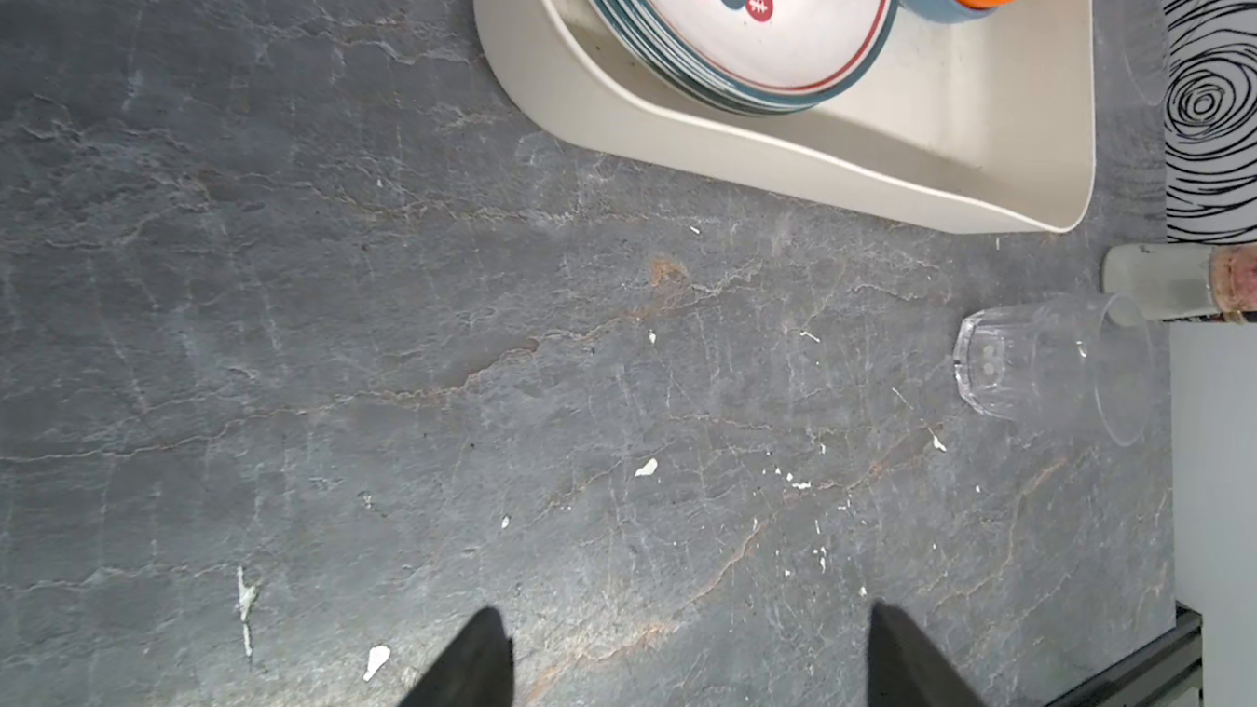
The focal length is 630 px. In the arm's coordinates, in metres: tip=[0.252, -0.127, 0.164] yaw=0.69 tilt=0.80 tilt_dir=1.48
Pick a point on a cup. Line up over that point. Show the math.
Cup: pixel (1025, 373)
Where the gripper would land: (420, 459)
Offset right in the picture ≈ 0.358 m
Offset up in the picture ≈ 0.014 m
Picture right, in the arm's axes = (cos(yaw), sin(yaw)) = (cos(0.69), sin(0.69)) = (0.771, 0.637)
Picture up, in the arm's axes = (-sin(yaw), cos(yaw)) = (-0.637, 0.771)
Move = offset right × picture right + offset up × picture up = 0.358 × (0.771, 0.637) + 0.014 × (-0.637, 0.771) = (0.267, 0.239) m
Target = tip + move = (0.252, -0.127) + (0.267, 0.239) = (0.519, 0.112) m
Distance to move = √(0.267² + 0.239²) = 0.358 m
Already lined up (within 0.02 m)? 0.358 ≥ 0.02, so no
